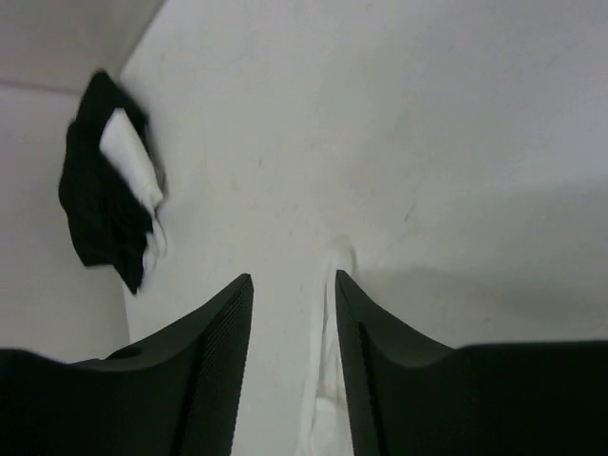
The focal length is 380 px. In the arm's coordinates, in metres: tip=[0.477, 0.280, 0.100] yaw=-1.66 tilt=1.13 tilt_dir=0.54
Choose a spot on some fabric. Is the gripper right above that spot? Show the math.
Fabric: at (324, 436)
Spot straight below the gripper: (400, 263)
Error right in the picture ≈ -0.067 m
Error up in the picture ≈ -0.125 m
Picture right, in the arm's axes = (cos(yaw), sin(yaw)) = (cos(-1.66), sin(-1.66)) = (-0.089, -0.996)
Picture up, in the arm's axes = (-sin(yaw), cos(yaw)) = (0.996, -0.089)
Move = error right · picture right + error up · picture up = -0.067 · (-0.089, -0.996) + (-0.125) · (0.996, -0.089) = (-0.119, 0.078) m
New position = tip + move = (0.477, 0.280) + (-0.119, 0.078) = (0.358, 0.358) m
Distance to move = √((-0.119)² + 0.078²) = 0.142 m
Lined up (within 0.02 m)? 0.142 ≥ 0.02, so no
